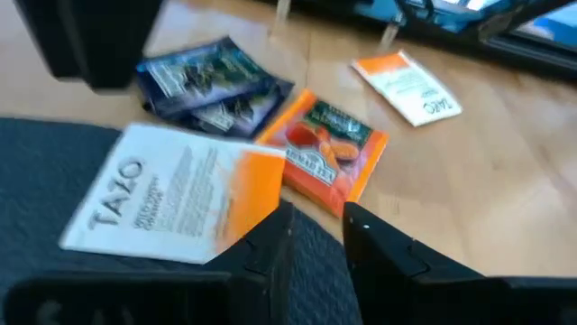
Prompt: Would the white-orange packet at pixel 172,203 be on the right or left hand side of a person facing the camera head-on?
Response: right

Prompt: Trimming the picture from its left side, which would disappear sooner: the white-orange packet at pixel 172,203 or the orange tea packet at pixel 326,149?
Response: the white-orange packet

